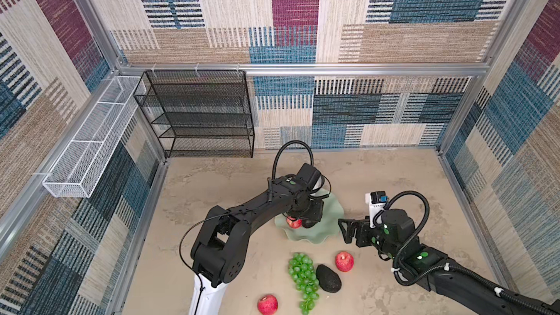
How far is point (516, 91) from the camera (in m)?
0.859
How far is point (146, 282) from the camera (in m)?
0.901
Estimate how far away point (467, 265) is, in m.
0.915
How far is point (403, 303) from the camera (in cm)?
84.1
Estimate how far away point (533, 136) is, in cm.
80.2
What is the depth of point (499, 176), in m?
0.936
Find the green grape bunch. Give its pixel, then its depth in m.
(302, 271), 0.868 m
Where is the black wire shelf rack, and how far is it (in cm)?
(194, 114), 112.9 cm
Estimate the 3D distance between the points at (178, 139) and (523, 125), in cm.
117.8
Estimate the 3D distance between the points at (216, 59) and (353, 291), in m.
0.844
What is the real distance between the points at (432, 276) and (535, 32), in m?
0.732
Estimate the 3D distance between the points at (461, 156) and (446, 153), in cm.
10.4
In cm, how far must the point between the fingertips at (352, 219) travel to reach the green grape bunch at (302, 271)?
21.4
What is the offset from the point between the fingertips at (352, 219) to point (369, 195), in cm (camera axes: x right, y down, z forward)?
2.7, -7.4, -9.2
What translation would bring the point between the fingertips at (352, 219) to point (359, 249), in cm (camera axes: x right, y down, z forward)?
4.5, 11.3, 9.9
